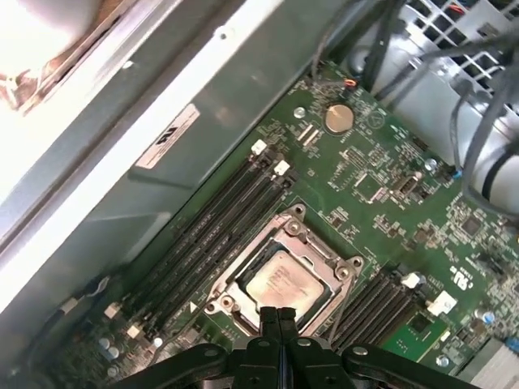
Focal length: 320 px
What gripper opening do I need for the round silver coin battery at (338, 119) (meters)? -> 0.021 m wide.
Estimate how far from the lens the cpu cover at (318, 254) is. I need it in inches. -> Somewhere near 8.7 in.
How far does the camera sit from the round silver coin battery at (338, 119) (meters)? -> The camera is 0.223 m from the round silver coin battery at (338, 119).
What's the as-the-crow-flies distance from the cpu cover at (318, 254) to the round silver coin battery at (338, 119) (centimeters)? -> Close to 9.4 cm.
